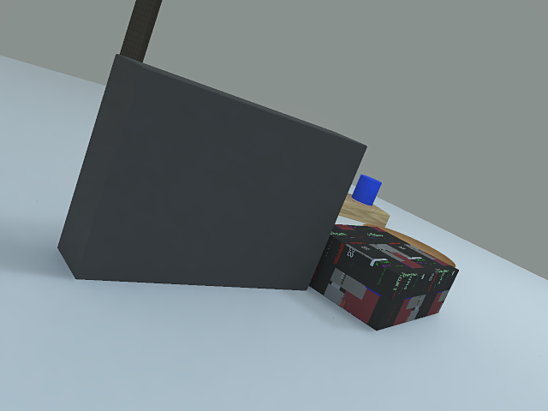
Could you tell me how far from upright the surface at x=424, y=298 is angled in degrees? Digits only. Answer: 0
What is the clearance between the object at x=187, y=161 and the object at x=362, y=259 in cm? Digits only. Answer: 0.6
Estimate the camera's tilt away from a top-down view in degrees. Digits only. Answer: 78
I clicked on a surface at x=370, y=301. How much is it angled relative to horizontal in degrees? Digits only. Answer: 90
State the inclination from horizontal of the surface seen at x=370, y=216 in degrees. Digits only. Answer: 90
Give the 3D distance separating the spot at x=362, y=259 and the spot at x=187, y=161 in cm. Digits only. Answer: 18.4
